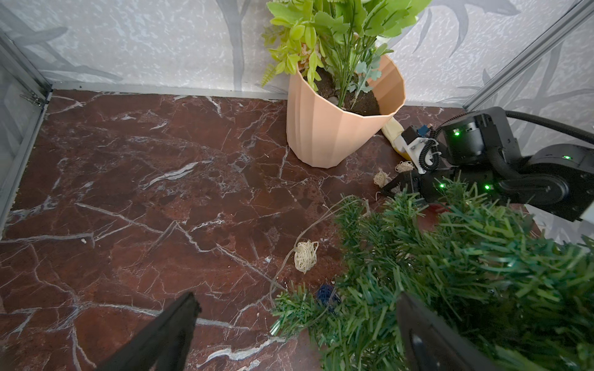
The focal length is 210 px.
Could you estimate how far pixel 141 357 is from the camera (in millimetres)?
61

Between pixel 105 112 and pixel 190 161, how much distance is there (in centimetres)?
19.0

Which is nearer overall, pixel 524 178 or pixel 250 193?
pixel 524 178

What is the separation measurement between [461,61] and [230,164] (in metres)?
0.70

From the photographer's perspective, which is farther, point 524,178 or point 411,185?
point 411,185

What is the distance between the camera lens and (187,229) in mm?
354

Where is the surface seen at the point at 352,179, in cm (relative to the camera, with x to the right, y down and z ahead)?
(13.0, -1.2, 48.1)

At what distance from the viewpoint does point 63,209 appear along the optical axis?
32.4cm

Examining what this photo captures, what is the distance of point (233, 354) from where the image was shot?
0.30 m

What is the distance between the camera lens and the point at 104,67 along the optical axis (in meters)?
0.42

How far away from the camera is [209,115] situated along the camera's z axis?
0.46 m

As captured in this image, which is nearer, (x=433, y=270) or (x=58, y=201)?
(x=433, y=270)

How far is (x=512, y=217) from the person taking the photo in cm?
12.7

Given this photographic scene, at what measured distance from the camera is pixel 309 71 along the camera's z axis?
308mm

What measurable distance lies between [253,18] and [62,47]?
353mm

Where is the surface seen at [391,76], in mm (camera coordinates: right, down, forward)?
(179, -189, 387)

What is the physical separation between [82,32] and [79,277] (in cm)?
39.1
